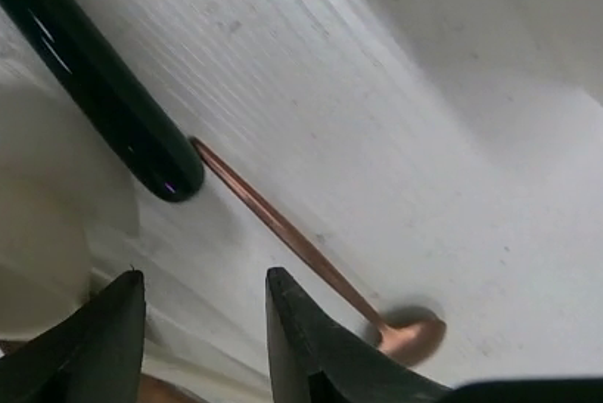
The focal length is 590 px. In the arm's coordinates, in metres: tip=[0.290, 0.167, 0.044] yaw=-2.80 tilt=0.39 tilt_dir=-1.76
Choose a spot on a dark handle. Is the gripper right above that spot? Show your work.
Dark handle: pixel (86, 65)
Spot straight below the gripper: (193, 241)
Offset right in the picture ≈ -0.022 m
Offset up in the picture ≈ 0.057 m
Picture right, in the arm's axes = (cos(yaw), sin(yaw)) = (cos(-2.80), sin(-2.80)) = (-0.942, -0.335)
Picture up, in the arm's axes = (-sin(yaw), cos(yaw)) = (0.335, -0.942)
Move = offset right * picture right + offset up * picture up = -0.022 * (-0.942, -0.335) + 0.057 * (0.335, -0.942) = (0.040, -0.046) m
Goal = tip + move = (0.290, 0.167) + (0.040, -0.046) = (0.330, 0.121) m
Length of the move = sqrt(0.040^2 + (-0.046)^2) = 0.061 m
Lined up (within 0.02 m)? 0.061 >= 0.02, so no
